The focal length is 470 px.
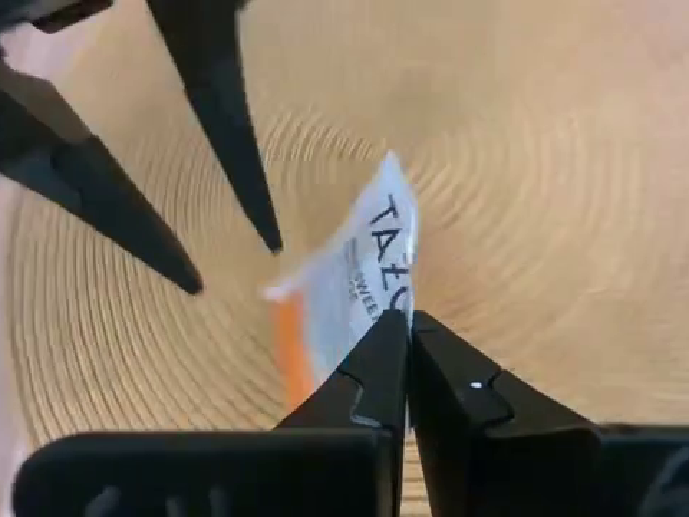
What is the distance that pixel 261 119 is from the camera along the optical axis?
19.2cm

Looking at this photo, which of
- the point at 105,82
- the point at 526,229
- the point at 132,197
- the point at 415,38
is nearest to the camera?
the point at 132,197

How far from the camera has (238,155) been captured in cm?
12.6

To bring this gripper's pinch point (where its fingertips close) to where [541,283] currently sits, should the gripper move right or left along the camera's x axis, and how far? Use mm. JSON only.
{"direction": "right", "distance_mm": 46}

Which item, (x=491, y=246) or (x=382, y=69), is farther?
(x=382, y=69)

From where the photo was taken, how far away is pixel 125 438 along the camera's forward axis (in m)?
0.037

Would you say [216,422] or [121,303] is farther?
[121,303]

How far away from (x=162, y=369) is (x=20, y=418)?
0.070 metres

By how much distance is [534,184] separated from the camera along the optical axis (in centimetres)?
15.2

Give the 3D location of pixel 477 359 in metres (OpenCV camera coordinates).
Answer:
(0.023, 0.018, 0.080)

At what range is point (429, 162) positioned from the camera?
0.543 feet

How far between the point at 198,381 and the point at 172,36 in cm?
11.6

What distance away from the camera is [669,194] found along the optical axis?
139 mm

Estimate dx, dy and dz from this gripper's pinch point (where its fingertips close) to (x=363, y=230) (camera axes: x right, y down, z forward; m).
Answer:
(-0.011, -0.027, 0.025)

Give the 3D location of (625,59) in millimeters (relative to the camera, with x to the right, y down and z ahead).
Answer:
(95, -67, 152)

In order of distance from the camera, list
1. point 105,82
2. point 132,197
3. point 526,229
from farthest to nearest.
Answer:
point 105,82
point 526,229
point 132,197

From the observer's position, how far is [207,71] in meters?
0.114

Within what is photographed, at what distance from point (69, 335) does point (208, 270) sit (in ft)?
0.222

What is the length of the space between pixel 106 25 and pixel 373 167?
6.49 inches

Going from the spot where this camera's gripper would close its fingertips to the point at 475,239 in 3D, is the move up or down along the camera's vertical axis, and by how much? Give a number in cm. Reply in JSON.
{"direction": "up", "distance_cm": 2.5}

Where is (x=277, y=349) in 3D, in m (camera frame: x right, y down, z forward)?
(-0.023, 0.032, 0.166)

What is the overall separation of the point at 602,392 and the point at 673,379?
2.0cm

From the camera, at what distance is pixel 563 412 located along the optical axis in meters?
0.062

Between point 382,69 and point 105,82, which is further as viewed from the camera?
point 105,82

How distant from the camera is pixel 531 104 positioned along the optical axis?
0.521 ft

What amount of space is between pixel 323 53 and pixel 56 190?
4.62 inches

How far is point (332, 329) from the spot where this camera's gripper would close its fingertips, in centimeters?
3.7
